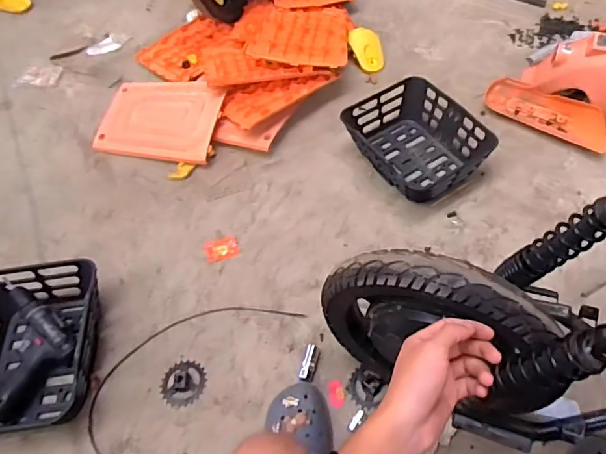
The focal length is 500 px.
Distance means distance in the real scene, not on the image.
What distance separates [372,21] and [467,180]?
70.8 centimetres

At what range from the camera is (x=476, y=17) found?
157.3 cm

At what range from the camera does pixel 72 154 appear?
1357 millimetres

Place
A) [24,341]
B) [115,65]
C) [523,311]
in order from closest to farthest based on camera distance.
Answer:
1. [523,311]
2. [24,341]
3. [115,65]

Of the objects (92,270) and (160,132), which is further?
(160,132)

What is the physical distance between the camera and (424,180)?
1.22 meters

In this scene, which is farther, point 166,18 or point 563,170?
point 166,18

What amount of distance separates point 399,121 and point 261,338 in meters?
0.70

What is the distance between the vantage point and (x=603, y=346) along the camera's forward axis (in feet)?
1.41

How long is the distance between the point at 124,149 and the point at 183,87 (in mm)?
237

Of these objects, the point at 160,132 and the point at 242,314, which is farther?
the point at 160,132

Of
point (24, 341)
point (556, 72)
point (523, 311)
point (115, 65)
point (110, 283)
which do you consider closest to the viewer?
point (523, 311)

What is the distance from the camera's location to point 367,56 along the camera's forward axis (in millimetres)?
1456

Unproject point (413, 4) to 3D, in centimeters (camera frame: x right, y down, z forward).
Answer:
(37.9, -76.1, 164.8)

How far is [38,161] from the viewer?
4.418 feet

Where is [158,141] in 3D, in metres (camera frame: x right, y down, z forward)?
(-0.373, -0.226, 1.341)

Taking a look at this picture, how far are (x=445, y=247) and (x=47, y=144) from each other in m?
1.08

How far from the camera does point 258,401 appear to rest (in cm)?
95.9

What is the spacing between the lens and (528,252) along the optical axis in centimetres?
66.7

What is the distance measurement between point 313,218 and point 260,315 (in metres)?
0.27

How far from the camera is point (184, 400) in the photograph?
98.1 cm

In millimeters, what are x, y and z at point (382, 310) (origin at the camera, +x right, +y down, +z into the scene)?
(124, 127, 753)

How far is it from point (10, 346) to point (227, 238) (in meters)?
0.48
